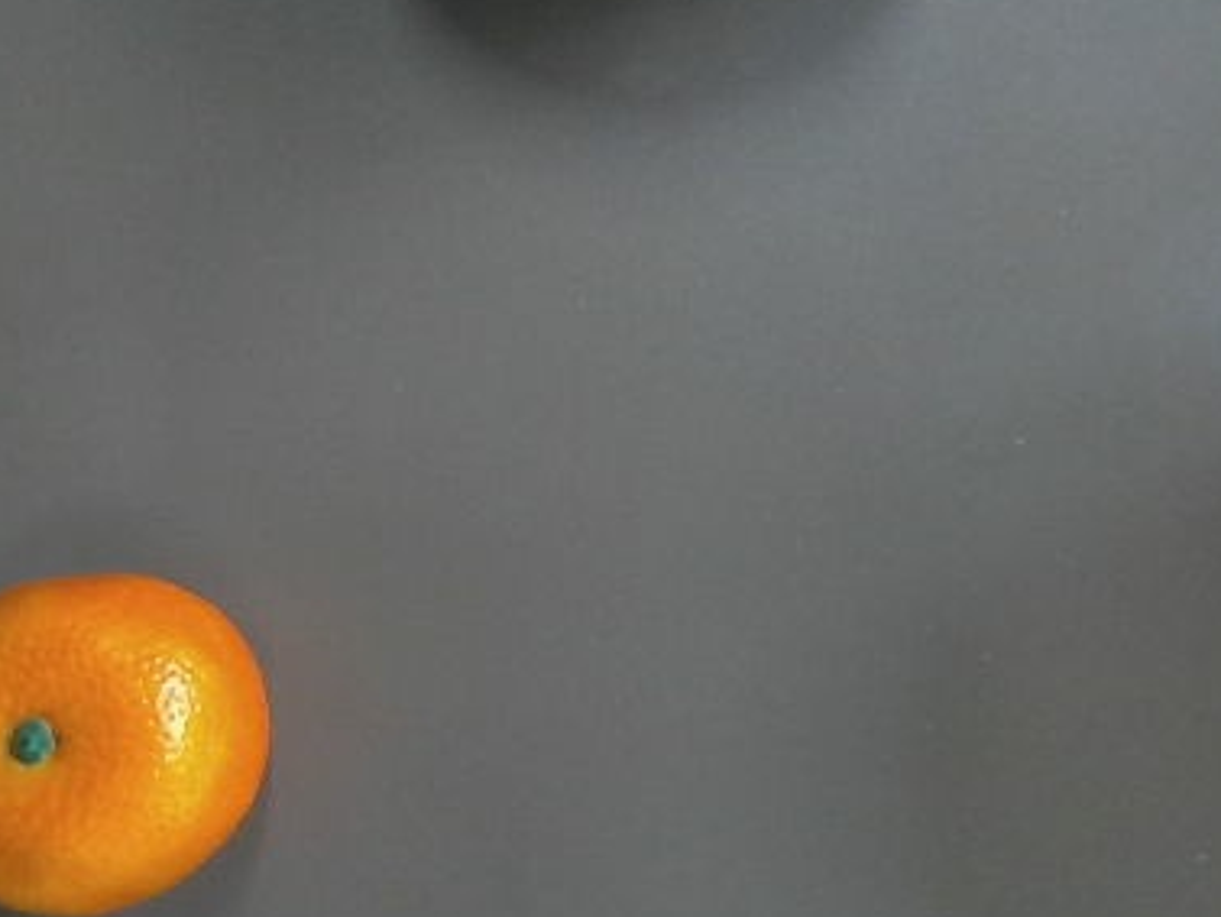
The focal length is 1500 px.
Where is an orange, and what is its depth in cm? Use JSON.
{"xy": [82, 730], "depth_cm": 29.6}
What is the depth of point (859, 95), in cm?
37.1
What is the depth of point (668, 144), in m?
0.369
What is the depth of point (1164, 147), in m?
0.370
